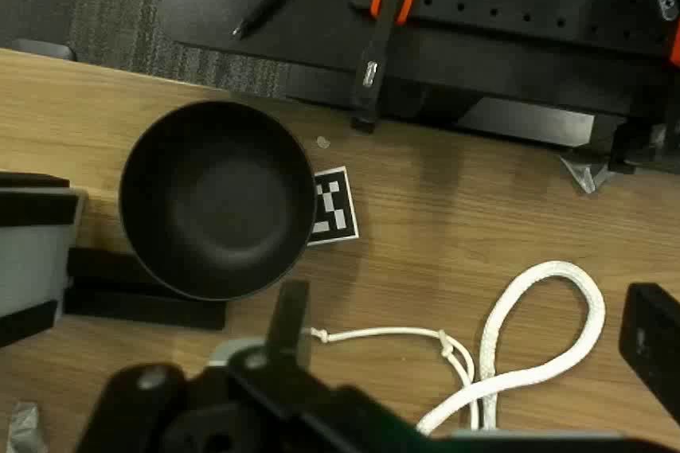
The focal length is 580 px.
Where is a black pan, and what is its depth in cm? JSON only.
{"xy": [220, 199], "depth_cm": 56.6}
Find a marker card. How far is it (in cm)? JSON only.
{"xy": [333, 206], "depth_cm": 54.9}
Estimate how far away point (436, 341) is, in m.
0.571
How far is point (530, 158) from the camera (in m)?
0.551
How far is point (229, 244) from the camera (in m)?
0.568
